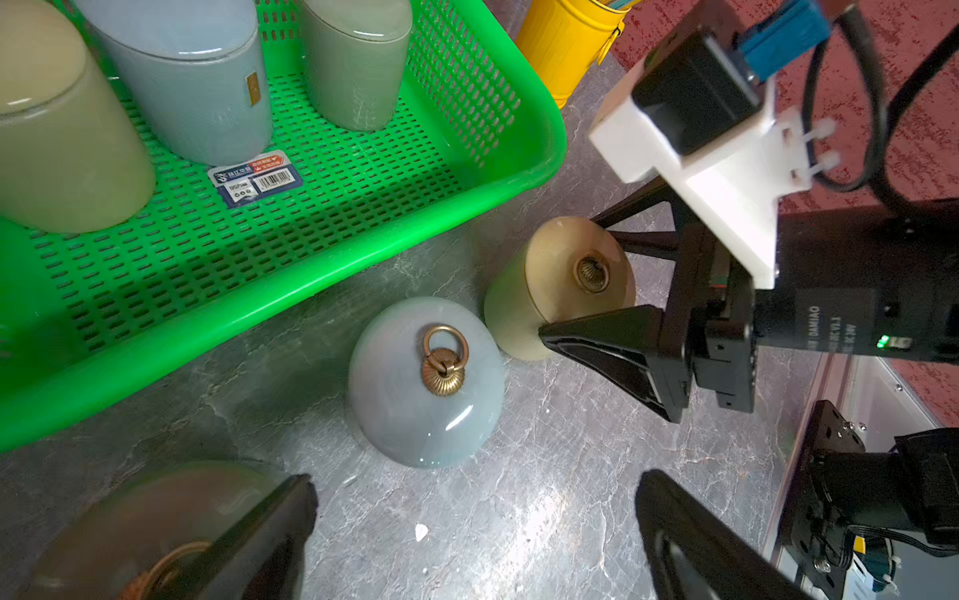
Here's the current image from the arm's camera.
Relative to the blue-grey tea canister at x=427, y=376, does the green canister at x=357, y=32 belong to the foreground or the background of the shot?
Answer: the background
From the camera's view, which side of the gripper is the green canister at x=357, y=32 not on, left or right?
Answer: right
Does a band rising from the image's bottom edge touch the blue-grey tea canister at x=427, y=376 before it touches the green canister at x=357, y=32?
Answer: yes
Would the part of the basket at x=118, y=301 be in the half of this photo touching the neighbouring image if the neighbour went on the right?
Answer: no
